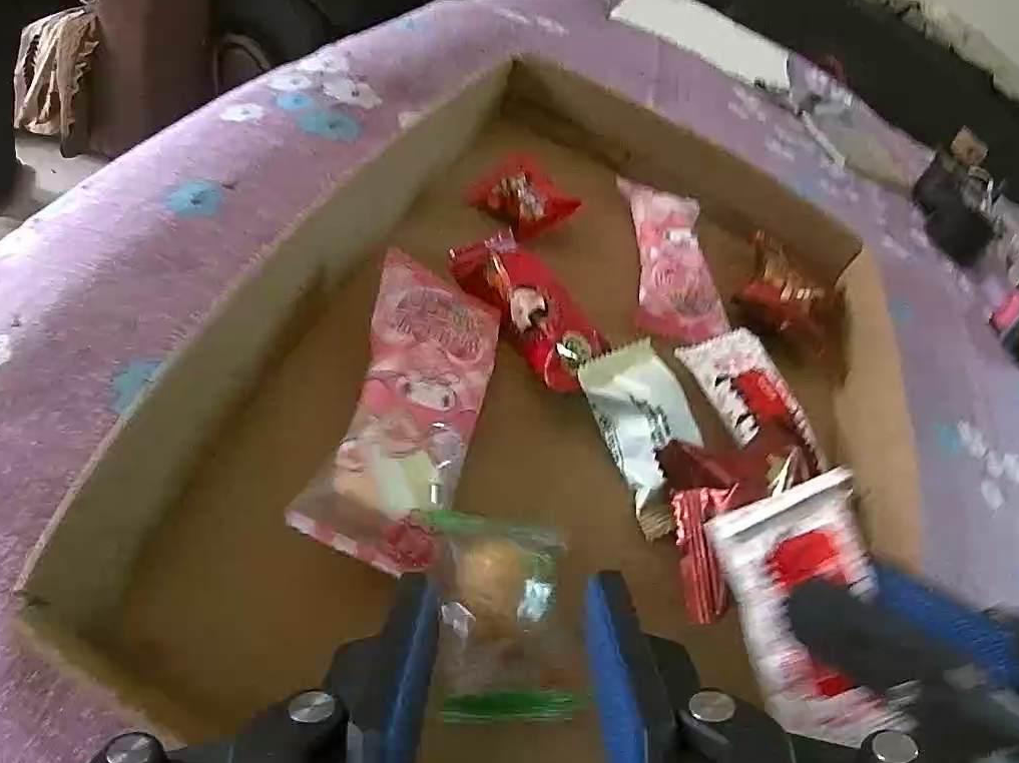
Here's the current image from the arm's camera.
For the red-and-white packet at (788, 539) to get to the red packet at (548, 325), it must be dragged across the image to the left.
In this photo, the way the pink packet at (398, 462) must go, left or right, to reach the red-and-white packet at (788, 539) is right.
In image terms, the vertical direction the red-and-white packet at (788, 539) must move to reach the red packet at (548, 325) is up.
